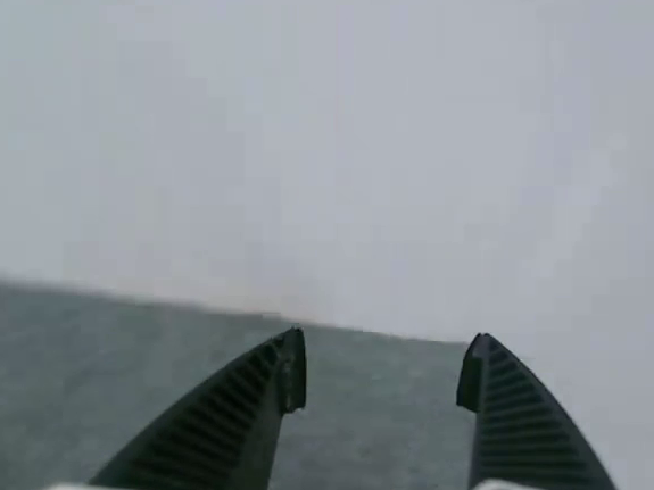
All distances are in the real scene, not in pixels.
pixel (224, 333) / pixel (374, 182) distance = 0.206m
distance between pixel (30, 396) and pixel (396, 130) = 0.355m
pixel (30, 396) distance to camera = 0.379m
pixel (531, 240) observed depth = 0.538m
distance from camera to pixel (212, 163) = 0.442m
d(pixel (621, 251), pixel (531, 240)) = 0.090m
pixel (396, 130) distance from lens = 0.455m
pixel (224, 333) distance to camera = 0.504m
